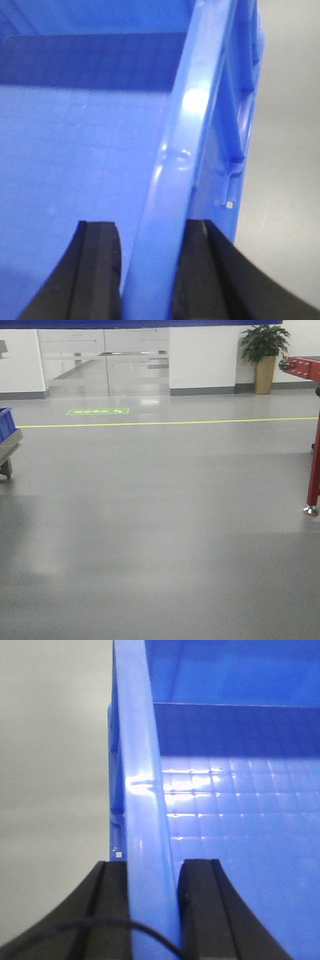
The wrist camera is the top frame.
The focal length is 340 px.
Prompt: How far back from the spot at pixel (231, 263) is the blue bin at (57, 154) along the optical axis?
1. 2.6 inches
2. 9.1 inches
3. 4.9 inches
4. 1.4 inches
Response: 2. 9.1 inches

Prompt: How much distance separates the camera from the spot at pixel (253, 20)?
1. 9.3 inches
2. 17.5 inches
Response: 1. 9.3 inches

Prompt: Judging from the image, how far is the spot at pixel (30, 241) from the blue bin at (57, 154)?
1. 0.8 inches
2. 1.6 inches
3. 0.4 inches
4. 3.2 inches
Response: 4. 3.2 inches

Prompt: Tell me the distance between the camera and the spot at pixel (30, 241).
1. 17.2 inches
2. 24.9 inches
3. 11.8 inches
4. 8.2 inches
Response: 3. 11.8 inches

